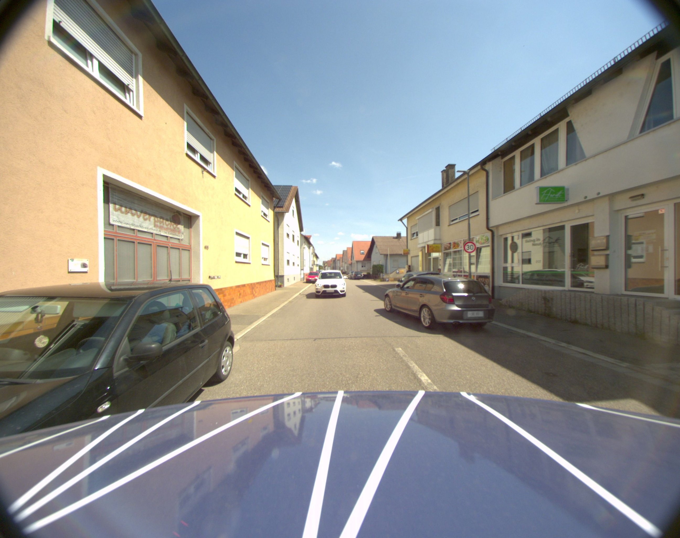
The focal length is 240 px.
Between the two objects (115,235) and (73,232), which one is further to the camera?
(115,235)

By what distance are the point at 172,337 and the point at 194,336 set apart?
0.92ft

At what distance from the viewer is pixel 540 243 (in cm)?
2336

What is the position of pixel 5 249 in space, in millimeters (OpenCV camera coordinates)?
(-4329, -278, 3074)

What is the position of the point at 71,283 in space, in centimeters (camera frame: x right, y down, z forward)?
(-435, 20, 385)

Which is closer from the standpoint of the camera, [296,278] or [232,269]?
[232,269]

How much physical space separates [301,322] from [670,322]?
851 centimetres

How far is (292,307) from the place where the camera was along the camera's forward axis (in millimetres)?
11177

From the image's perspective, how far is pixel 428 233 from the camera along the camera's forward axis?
705 inches

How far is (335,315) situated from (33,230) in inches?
286

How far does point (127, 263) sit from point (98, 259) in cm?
100

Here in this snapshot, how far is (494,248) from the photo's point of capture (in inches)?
440

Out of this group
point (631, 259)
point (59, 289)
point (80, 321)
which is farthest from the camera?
point (631, 259)

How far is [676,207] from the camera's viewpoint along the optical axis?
216 inches

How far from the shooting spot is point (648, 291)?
22.0ft

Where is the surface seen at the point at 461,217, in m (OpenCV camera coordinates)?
(7.24, -3.25, 14.35)

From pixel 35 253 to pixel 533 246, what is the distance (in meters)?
31.5

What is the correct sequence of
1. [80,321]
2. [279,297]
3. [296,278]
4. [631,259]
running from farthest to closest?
[296,278]
[279,297]
[631,259]
[80,321]

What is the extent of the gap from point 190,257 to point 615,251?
40.6ft

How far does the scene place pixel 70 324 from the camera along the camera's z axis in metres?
1.78

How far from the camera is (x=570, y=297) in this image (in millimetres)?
7570

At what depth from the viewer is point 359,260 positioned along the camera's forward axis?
57.8 meters

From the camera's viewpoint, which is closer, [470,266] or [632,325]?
[632,325]
